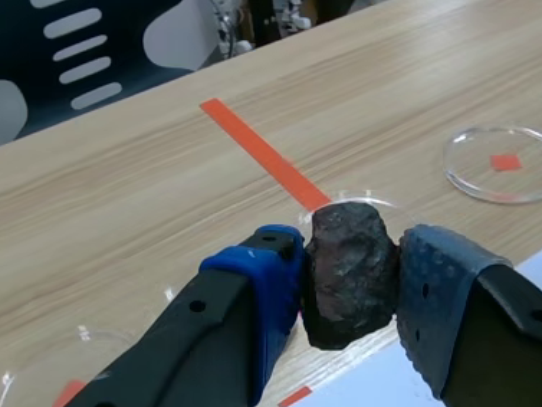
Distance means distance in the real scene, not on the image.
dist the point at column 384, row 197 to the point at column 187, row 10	1.62 m
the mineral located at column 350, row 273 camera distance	0.14 m
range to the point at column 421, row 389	0.30 m
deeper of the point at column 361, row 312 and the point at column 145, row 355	The point at column 361, row 312
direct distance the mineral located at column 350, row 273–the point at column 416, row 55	0.49 m
